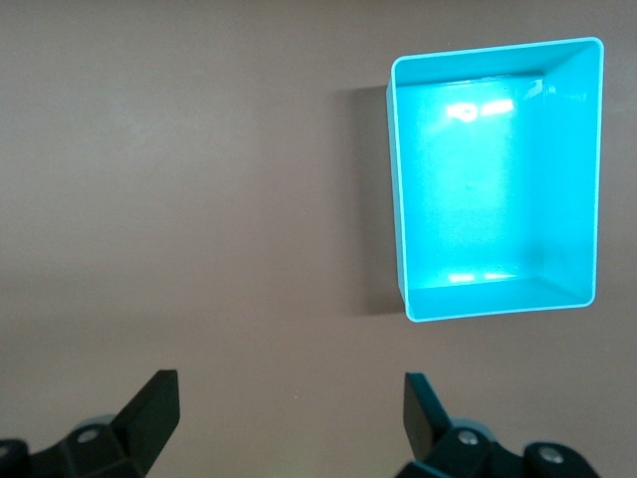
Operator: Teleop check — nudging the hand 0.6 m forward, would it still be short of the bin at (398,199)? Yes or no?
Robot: No.
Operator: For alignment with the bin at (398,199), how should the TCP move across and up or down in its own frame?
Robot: Move 11.2 cm right and 7.3 cm up.
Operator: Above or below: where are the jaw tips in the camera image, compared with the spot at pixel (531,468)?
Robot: In the camera image, the jaw tips are above the spot at pixel (531,468).
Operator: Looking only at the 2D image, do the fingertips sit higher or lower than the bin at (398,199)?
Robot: The fingertips are lower in the 2D image.
